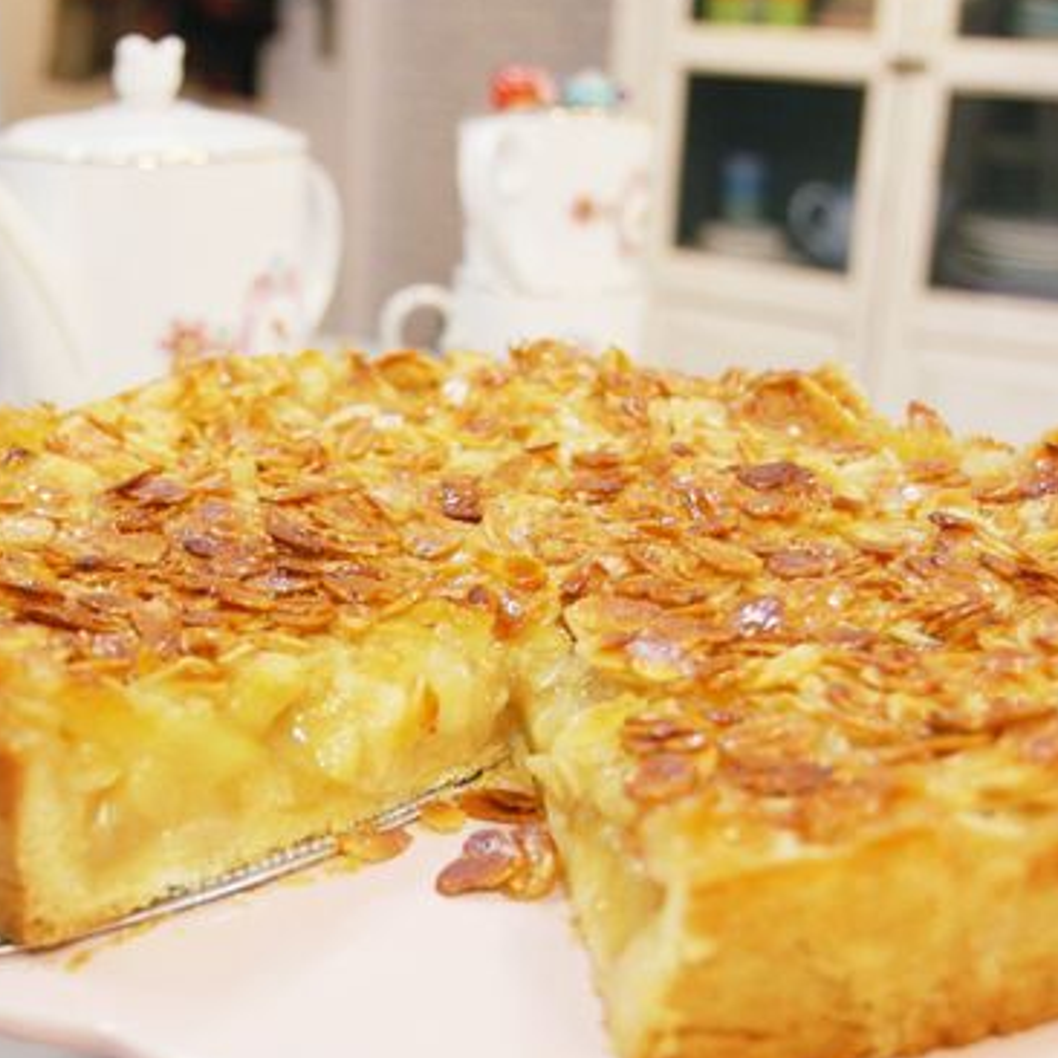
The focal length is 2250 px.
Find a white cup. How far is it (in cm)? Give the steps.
Pixel: (513, 316)
Opposite edges: (383, 310), (640, 322)
Size in pixels = sqrt((640 - 383)^2 + (322 - 310)^2) = 257 px
Actual size ≈ 13.5 cm
Distance = focal length * actual size / size in pixels = 2250 * 13.5 / 257 = 118.2 cm
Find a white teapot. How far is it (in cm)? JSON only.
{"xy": [143, 235], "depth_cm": 107.1}
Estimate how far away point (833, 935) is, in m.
0.613
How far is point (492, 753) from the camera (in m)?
0.786
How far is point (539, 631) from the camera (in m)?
0.766
